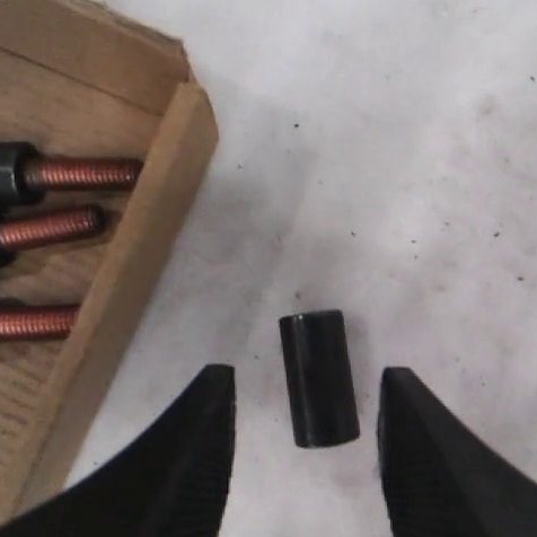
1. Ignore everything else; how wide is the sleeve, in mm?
I'd say 17 millimetres.
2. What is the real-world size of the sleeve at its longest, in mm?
Best guess, 34 millimetres.
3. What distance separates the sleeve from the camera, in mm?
Estimated at 145 millimetres.
